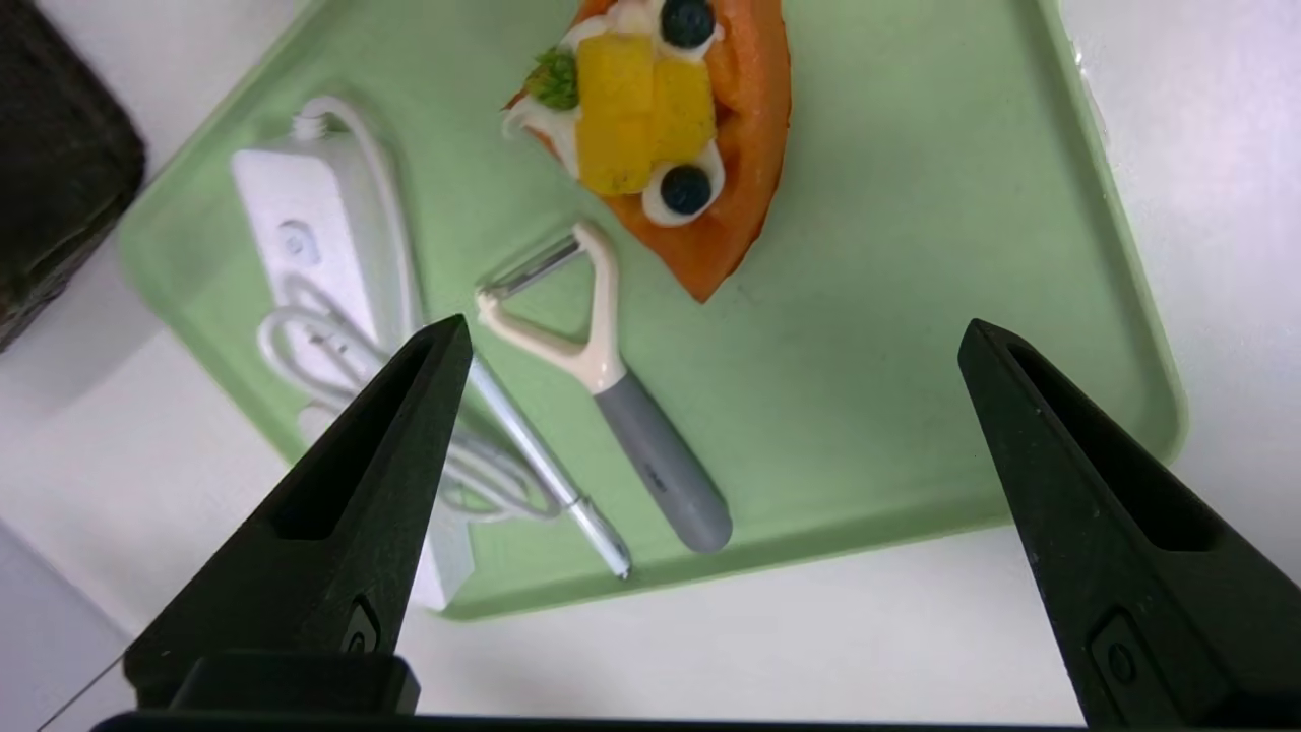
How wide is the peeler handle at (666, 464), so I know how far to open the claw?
0.9 inches
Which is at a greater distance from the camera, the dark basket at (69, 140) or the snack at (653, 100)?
The dark basket
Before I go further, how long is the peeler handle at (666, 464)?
3.2 inches
